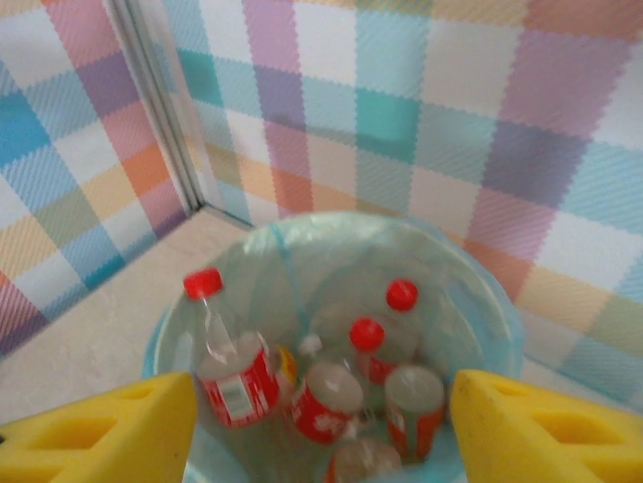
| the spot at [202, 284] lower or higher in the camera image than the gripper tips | Higher. |
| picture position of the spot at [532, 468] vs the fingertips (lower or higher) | Lower. |
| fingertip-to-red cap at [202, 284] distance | 24.5 centimetres. |
